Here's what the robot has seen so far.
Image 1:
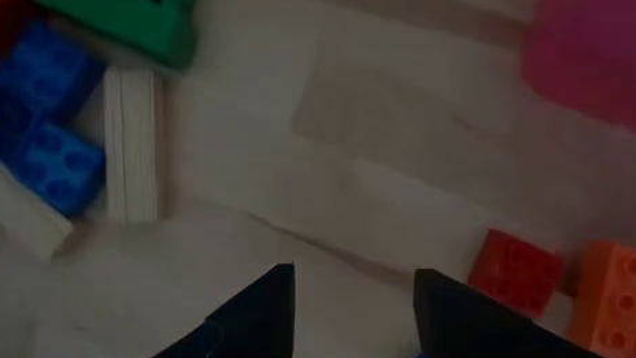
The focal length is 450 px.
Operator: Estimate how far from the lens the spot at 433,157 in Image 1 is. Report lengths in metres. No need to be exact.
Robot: 0.23 m.
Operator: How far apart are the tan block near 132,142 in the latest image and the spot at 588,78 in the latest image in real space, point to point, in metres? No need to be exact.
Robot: 0.23 m.
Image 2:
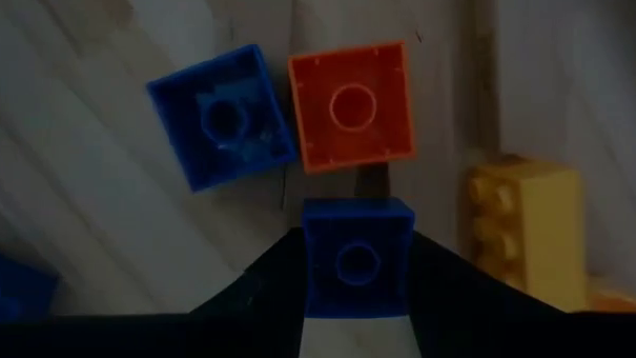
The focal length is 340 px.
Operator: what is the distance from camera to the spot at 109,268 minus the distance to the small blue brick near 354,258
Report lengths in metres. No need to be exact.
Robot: 0.04 m.
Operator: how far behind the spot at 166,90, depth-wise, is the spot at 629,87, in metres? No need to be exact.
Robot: 0.03 m.
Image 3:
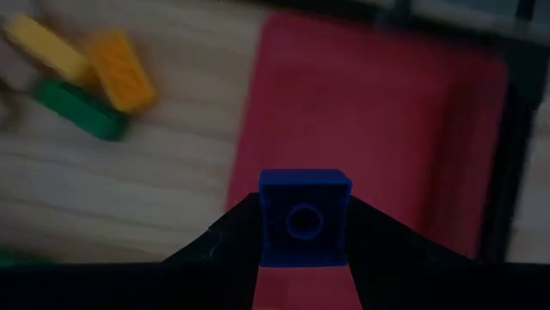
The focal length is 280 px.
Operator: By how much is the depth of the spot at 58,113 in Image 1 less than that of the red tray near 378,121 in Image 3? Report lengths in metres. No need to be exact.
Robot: 0.06 m.
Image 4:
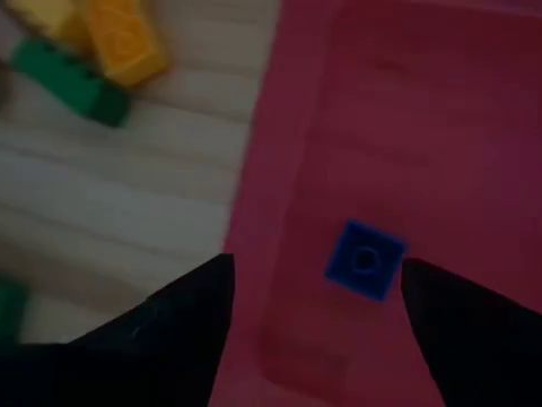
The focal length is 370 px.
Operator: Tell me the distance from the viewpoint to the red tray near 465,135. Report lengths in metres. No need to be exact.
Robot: 0.20 m.
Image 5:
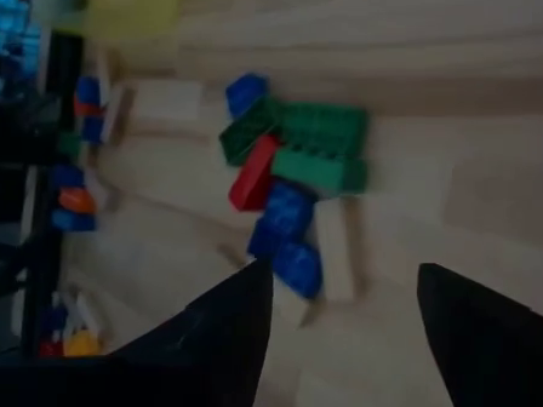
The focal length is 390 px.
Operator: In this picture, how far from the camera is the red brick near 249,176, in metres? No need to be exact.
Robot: 0.32 m.
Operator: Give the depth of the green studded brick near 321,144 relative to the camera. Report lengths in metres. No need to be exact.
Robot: 0.28 m.
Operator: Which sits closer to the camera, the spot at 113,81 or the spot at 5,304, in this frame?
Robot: The spot at 113,81.
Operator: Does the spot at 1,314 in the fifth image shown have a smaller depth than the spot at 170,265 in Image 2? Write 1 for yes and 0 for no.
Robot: 0
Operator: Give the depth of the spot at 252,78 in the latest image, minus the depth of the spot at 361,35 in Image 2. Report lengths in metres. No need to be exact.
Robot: 0.21 m.
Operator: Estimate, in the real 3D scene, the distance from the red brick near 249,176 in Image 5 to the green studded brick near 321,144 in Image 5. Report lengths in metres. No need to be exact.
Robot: 0.07 m.
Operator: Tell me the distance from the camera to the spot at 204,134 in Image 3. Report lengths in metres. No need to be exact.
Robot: 0.26 m.
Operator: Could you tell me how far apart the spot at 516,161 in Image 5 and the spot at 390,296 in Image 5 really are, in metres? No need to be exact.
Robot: 0.12 m.
